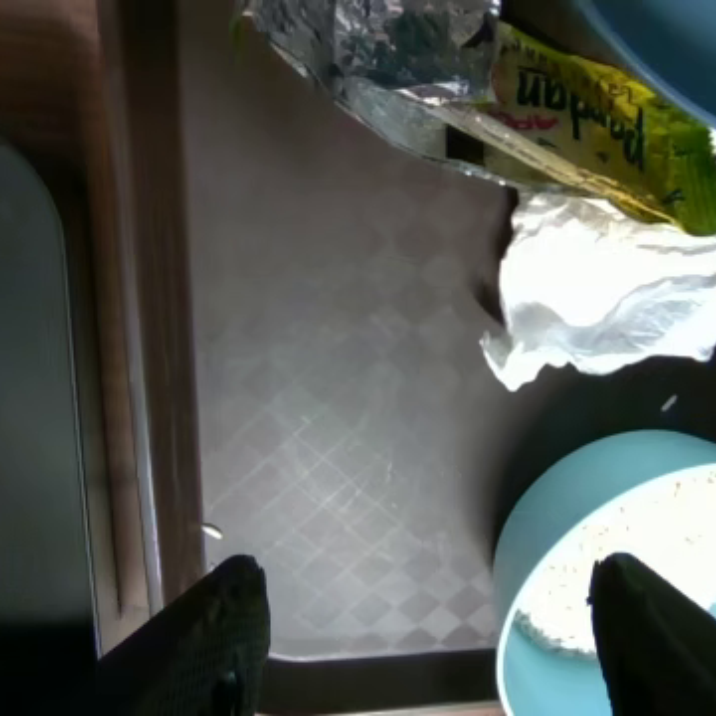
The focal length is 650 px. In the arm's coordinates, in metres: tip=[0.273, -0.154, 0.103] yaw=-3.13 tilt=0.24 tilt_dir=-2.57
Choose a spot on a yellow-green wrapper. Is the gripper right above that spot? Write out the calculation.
Yellow-green wrapper: at (609, 120)
Spot straight below the gripper: (349, 355)
Gap right in the image: about 0.067 m
Gap up in the image: about 0.067 m
Image right, in the arm's axes = (cos(yaw), sin(yaw)) = (cos(-3.13), sin(-3.13)) = (-1.000, -0.012)
Image up, in the arm's axes = (-sin(yaw), cos(yaw)) = (0.012, -1.000)
Move = gap right * image right + gap up * image up = 0.067 * (-1.000, -0.012) + 0.067 * (0.012, -1.000) = (-0.066, -0.068) m
Goal = tip + move = (0.273, -0.154) + (-0.066, -0.068) = (0.207, -0.222) m
Distance to move = sqrt((-0.066)^2 + (-0.068)^2) = 0.095 m
Lined up (within 0.02 m)? 0.095 >= 0.02, so no
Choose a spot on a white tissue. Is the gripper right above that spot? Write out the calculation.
White tissue: at (619, 299)
Spot straight below the gripper: (349, 355)
Gap right in the image: about 0.070 m
Gap up in the image: about 0.022 m
Image right, in the arm's axes = (cos(yaw), sin(yaw)) = (cos(-3.13), sin(-3.13)) = (-1.000, -0.012)
Image up, in the arm's axes = (-sin(yaw), cos(yaw)) = (0.012, -1.000)
Move = gap right * image right + gap up * image up = 0.070 * (-1.000, -0.012) + 0.022 * (0.012, -1.000) = (-0.070, -0.023) m
Goal = tip + move = (0.273, -0.154) + (-0.070, -0.023) = (0.203, -0.177) m
Distance to move = sqrt((-0.070)^2 + (-0.023)^2) = 0.074 m
Lined up (within 0.02 m)? 0.074 >= 0.02, so no
